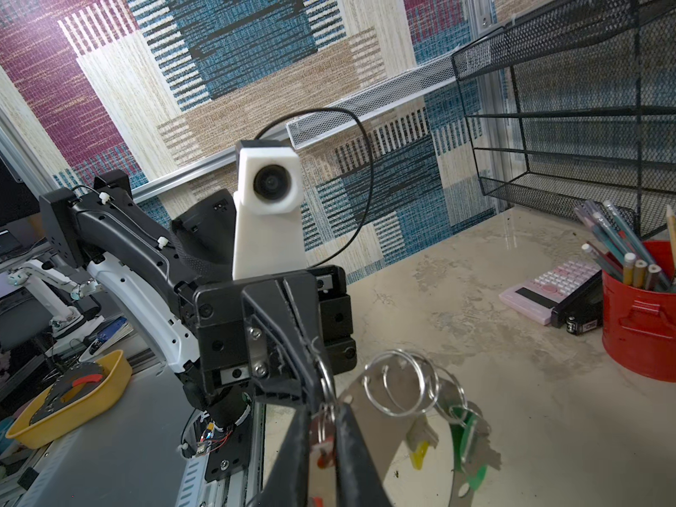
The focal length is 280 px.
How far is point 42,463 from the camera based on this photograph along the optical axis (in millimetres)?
595

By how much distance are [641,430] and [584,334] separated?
12.7cm

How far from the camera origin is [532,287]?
1.627 feet

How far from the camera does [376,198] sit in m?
0.77

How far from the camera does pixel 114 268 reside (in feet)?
1.26

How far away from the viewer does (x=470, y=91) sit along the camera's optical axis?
0.71 meters

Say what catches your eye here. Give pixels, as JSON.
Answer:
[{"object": "red-tagged key", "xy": [321, 452]}, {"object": "green tag", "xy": [467, 428]}, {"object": "thin split ring", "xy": [324, 373]}, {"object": "yellow tag", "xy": [420, 452]}]

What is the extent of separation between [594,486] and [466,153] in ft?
2.20

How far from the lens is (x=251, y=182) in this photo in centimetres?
15.4

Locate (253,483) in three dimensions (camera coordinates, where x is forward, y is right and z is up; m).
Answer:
(0.402, -0.121, -0.305)

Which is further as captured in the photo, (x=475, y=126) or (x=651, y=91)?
(x=475, y=126)

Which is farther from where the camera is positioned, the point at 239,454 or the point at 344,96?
the point at 344,96

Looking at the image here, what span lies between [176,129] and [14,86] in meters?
0.31

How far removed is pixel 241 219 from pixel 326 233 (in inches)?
23.89

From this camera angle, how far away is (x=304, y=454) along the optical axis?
71 mm

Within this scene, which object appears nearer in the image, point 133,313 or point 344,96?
point 133,313

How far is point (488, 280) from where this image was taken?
573mm

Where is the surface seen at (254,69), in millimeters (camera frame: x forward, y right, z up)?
(613, -185, 379)
